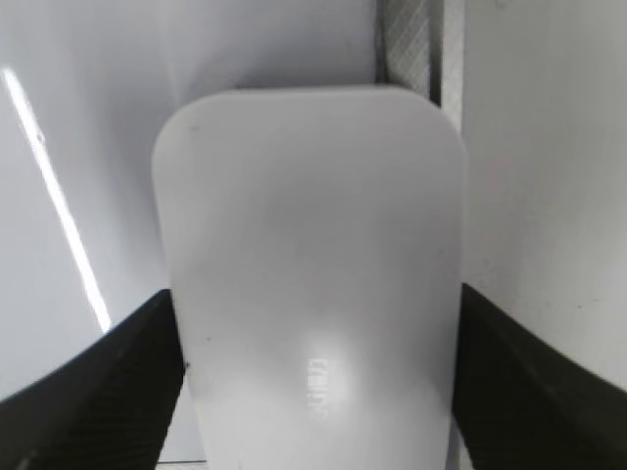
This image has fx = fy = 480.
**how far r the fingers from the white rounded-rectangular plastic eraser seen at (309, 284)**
0.024 m

